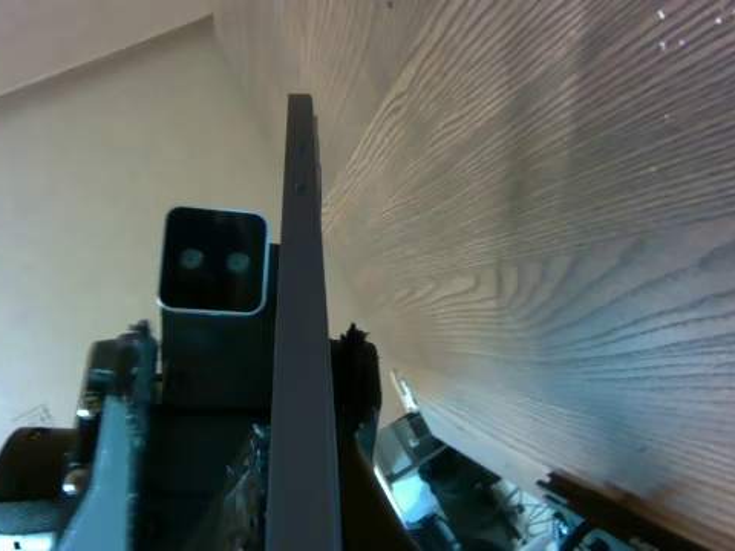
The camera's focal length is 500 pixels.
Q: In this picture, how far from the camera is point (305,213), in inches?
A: 4.4
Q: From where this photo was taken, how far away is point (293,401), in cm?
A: 7.3
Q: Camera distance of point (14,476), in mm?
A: 199
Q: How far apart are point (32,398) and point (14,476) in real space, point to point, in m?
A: 0.712
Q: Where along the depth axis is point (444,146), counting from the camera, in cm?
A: 36.7
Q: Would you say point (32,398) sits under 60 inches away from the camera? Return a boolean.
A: True
